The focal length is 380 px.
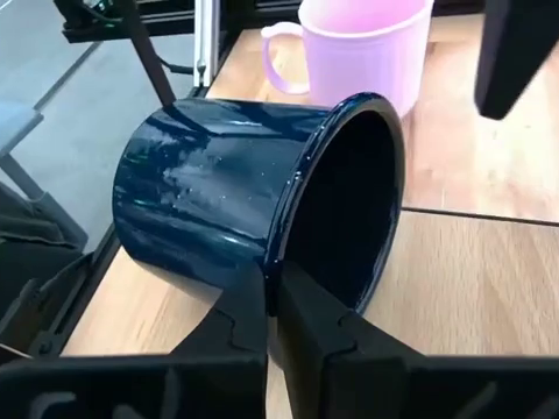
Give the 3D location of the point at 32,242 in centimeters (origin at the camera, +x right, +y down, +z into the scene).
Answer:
(-44.2, 5.9, 63.0)

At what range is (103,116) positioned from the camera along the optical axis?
5.988 ft

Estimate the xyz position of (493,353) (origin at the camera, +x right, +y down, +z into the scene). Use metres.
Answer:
(0.087, 0.059, 0.163)

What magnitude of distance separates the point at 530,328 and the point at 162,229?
6.11 inches

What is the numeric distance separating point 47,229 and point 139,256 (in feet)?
2.201

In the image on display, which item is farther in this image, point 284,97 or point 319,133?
point 284,97

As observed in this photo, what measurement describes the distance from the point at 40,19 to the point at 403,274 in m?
3.642

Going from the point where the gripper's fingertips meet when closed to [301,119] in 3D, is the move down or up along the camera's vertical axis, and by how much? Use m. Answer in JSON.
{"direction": "up", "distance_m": 0.047}

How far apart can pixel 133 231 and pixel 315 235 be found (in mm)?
90

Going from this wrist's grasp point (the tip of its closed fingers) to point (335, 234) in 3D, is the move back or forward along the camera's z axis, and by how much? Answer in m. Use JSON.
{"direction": "forward", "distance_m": 0.079}

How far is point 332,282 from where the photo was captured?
184mm

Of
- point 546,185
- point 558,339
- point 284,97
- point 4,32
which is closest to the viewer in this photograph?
point 558,339

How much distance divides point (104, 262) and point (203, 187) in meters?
0.202

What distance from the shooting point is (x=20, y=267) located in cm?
54.4

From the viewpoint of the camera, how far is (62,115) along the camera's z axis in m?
1.907

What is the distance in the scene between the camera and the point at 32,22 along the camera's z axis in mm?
2828

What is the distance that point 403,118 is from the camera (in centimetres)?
31.6

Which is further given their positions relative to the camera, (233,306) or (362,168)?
(362,168)

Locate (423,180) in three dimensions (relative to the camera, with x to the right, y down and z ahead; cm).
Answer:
(10.0, -2.0, 27.5)

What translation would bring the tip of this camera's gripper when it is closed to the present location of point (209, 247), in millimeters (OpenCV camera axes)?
(-21, -8, 4)

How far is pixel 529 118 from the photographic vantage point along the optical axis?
11.51 inches

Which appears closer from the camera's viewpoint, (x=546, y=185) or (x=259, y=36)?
(x=546, y=185)

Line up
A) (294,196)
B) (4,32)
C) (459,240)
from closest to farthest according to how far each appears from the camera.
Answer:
1. (294,196)
2. (459,240)
3. (4,32)

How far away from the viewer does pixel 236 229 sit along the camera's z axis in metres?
0.108

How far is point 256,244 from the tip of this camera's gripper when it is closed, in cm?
1.3

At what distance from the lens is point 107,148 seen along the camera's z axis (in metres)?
1.666

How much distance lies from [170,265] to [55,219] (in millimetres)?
718
